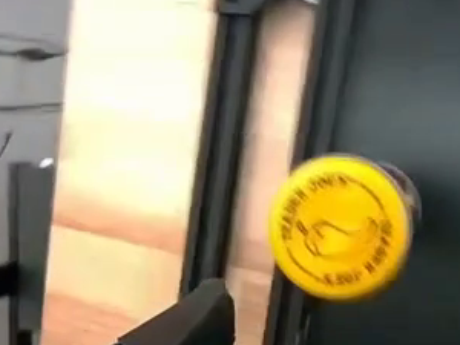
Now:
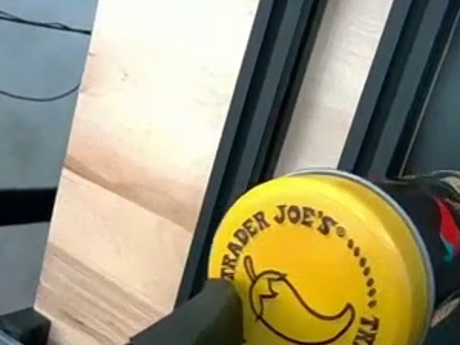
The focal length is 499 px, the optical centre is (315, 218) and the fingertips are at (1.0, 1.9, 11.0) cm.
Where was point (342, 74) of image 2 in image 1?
[277, 112]
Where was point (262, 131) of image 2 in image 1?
[227, 162]
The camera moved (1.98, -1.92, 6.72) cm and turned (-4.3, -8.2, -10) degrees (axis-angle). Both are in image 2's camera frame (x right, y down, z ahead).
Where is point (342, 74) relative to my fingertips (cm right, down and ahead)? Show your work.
Same point in image 1: (277, 112)
Lens distortion: small
With the camera's turn undone = (277, 112) rotated by (4.3, 8.2, 10) degrees = (371, 73)
Disparity in x = 371 - 342 = 29 px
Pixels from centre = 371 - 315 = 56 px
Depth = (focal length * move right - pixels from centre * move ahead) / disparity = (499 * 1.98 - 56 * 6.72) / 29 = (988.02 - 376.32) / 29 = 611.7 / 29 = 21.1 cm
Right of the camera = (x - centre x) * depth / focal length = (342 - 315) * 21.1 / 499 = 1.1 cm
Down from the camera = (y - centre y) * depth / focal length = (74 - 218) * 21.1 / 499 = -6.1 cm
From the fingertips = (right, down, depth) - fingertips = (1.1, -6.1, 21.1) - (1.0, 1.9, 11.0) = (0.1, -8.0, 10.1) cm
Between the fingers? no
